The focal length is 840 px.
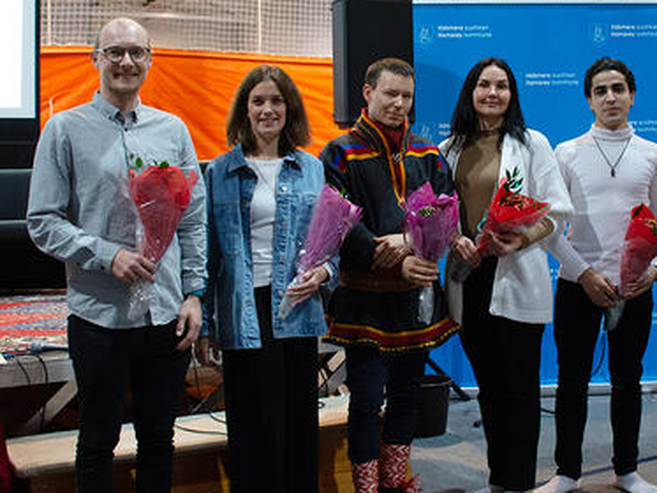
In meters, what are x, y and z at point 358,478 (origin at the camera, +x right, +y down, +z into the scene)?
(0.09, 0.70, 2.55)

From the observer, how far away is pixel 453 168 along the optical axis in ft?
9.30

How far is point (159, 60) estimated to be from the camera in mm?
6727

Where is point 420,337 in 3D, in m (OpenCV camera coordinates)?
(0.28, 0.27, 2.54)

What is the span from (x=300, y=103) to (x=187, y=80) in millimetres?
4672

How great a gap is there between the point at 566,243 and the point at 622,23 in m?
2.22

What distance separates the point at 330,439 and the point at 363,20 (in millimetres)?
1879

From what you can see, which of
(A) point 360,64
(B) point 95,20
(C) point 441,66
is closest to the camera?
(A) point 360,64

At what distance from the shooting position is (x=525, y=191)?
2.76 meters

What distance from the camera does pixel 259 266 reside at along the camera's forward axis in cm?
236

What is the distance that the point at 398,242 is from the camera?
2452 millimetres

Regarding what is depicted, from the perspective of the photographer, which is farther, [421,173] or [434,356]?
[434,356]

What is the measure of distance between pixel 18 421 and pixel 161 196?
163 cm

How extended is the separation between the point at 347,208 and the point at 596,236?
102 cm

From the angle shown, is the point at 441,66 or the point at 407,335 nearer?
the point at 407,335

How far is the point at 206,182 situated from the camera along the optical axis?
248cm

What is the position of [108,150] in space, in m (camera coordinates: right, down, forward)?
(-0.57, -0.25, 2.18)

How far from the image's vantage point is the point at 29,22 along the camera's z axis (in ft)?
14.4

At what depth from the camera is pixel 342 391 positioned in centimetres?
363

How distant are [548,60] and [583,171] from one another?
1.75 m

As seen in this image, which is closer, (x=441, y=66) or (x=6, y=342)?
(x=6, y=342)

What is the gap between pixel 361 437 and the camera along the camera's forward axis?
8.34 ft

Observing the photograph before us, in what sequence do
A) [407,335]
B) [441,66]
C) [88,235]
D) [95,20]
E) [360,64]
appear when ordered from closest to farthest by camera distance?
[88,235], [407,335], [360,64], [441,66], [95,20]
